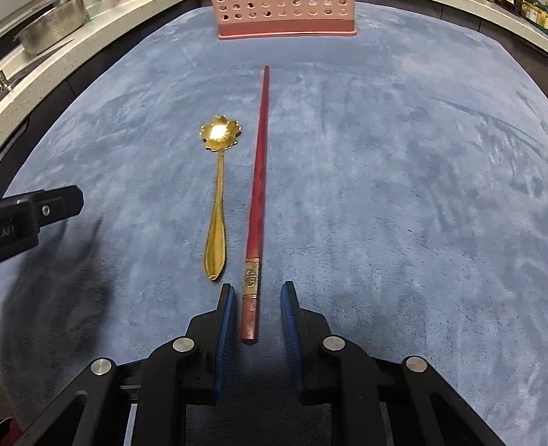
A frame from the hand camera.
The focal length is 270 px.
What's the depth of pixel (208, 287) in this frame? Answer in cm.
13.4 cm from the camera.
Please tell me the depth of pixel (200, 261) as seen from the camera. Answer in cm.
14.2 cm, roughly.
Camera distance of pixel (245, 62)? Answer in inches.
10.1 in, roughly.
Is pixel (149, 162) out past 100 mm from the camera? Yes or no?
Yes
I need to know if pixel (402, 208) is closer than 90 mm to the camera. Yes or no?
No
